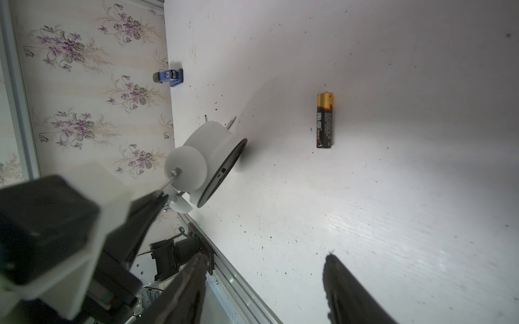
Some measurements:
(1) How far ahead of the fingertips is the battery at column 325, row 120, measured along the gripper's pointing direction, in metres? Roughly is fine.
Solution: 0.11 metres.
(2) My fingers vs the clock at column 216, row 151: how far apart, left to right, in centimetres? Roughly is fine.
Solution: 6 centimetres to the left.
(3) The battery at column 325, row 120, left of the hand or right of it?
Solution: Right.
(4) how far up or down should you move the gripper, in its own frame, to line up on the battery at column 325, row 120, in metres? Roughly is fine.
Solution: 0.04 metres up.
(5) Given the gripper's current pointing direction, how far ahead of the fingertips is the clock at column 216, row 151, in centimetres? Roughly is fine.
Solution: 16 centimetres.
